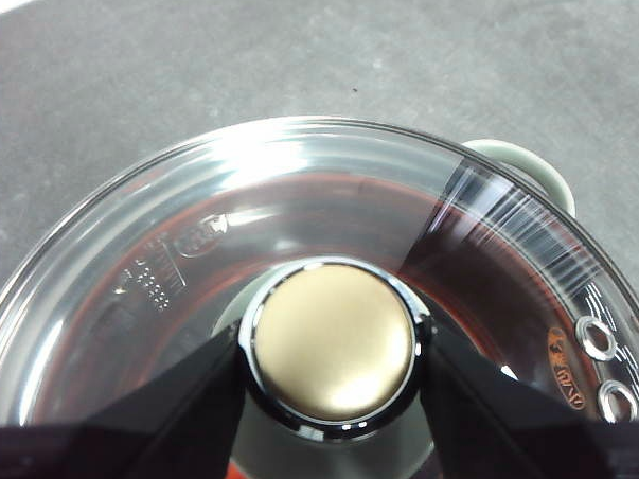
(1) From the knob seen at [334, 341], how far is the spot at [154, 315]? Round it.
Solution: 13 cm
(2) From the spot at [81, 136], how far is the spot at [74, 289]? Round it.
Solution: 25 cm
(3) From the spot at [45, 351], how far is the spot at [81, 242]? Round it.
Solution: 4 cm
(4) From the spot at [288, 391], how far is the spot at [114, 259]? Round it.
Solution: 13 cm
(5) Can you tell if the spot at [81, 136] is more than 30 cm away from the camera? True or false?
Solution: true
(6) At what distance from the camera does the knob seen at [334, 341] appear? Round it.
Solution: 11 cm
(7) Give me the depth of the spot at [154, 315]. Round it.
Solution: 22 cm
